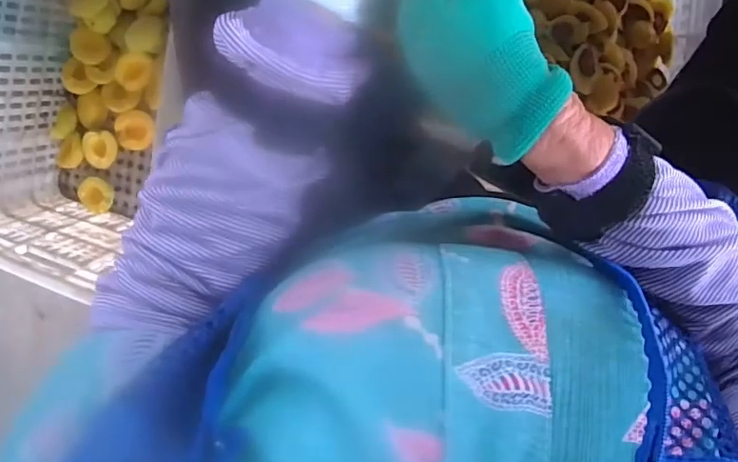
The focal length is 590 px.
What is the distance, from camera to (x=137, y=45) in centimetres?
73.9

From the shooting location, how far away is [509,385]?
8.68 inches

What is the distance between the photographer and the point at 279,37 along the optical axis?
9.78 inches

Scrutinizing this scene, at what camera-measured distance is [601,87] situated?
52.0 cm

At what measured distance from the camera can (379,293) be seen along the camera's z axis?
246 mm

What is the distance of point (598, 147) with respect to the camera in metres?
0.239

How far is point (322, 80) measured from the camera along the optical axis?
25.8 centimetres

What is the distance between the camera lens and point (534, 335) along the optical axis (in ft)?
0.776

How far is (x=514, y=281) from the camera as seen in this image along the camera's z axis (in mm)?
254
